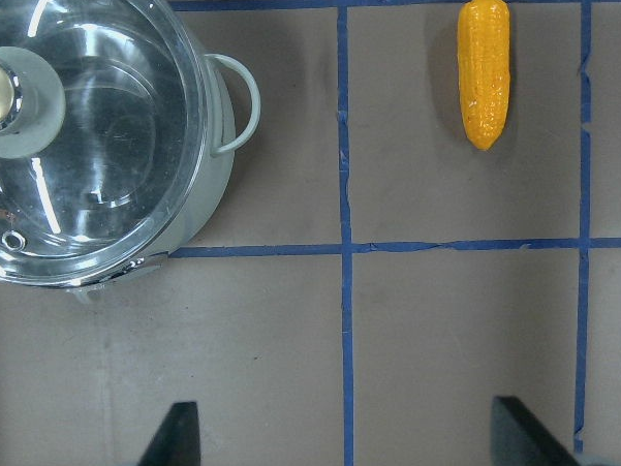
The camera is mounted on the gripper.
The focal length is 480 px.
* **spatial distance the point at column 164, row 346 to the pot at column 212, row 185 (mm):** 195
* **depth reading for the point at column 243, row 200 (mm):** 470
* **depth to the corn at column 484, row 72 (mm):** 427
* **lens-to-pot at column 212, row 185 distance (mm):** 379
